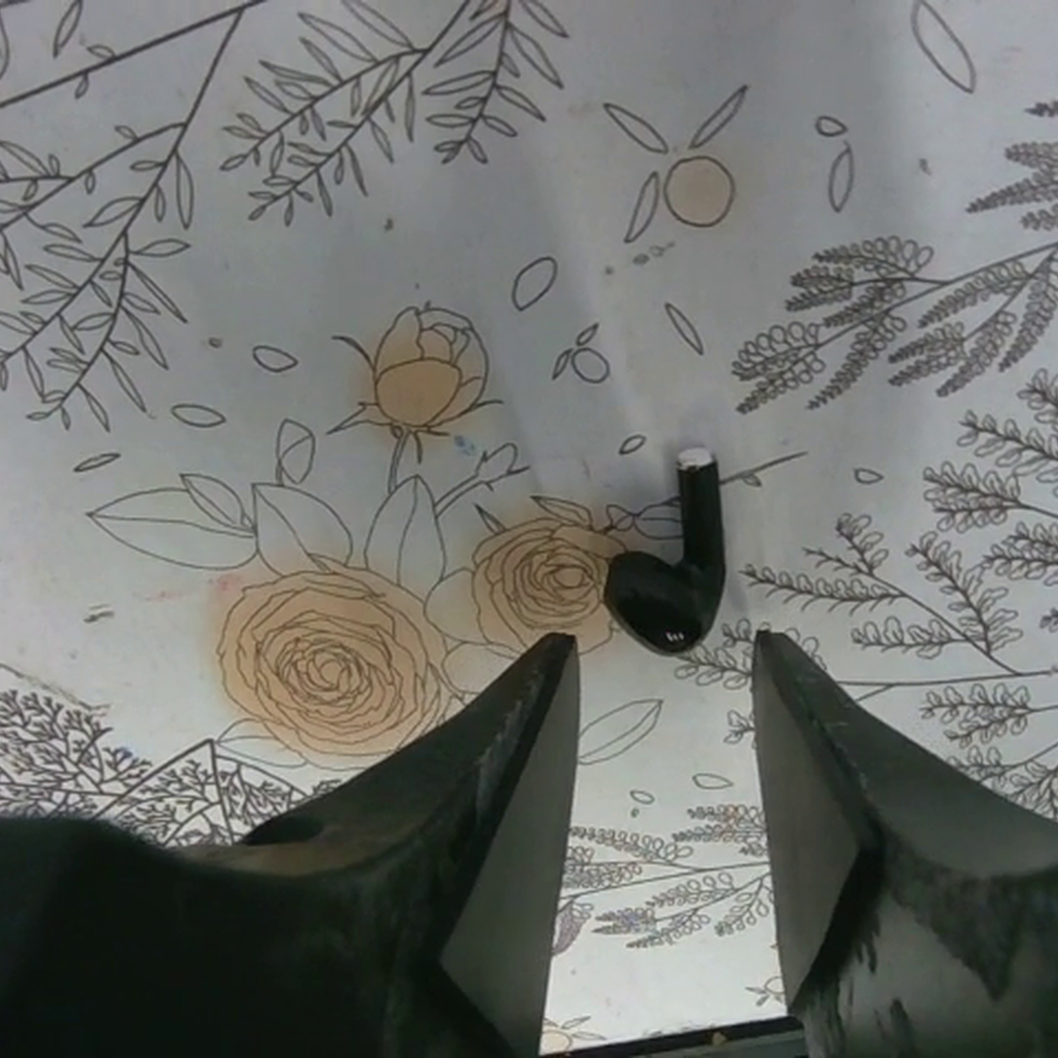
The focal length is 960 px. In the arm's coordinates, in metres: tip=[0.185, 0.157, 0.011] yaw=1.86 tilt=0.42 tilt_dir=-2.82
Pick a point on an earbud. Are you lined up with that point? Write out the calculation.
Earbud: pixel (664, 596)
Where the gripper would land: (665, 641)
Error right in the picture ≈ -0.001 m
Error up in the picture ≈ 0.009 m
Picture right, in the arm's axes = (cos(yaw), sin(yaw)) = (cos(1.86), sin(1.86)) = (-0.285, 0.958)
Picture up, in the arm's axes = (-sin(yaw), cos(yaw)) = (-0.958, -0.285)
Move = error right * picture right + error up * picture up = -0.001 * (-0.285, 0.958) + 0.009 * (-0.958, -0.285) = (-0.008, -0.004) m
Goal = tip + move = (0.185, 0.157) + (-0.008, -0.004) = (0.177, 0.153) m
Length of the move = sqrt((-0.008)^2 + (-0.004)^2) = 0.009 m
Lined up (within 0.02 m)? 0.009 < 0.02, so yes
